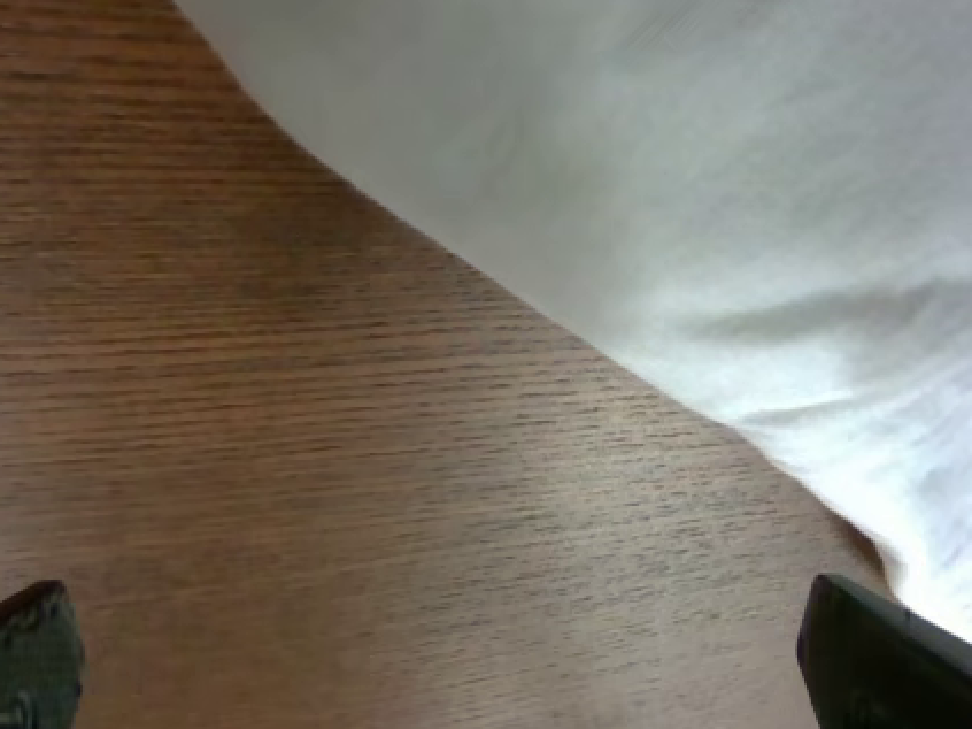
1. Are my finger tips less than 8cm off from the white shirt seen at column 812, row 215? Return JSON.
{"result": false}
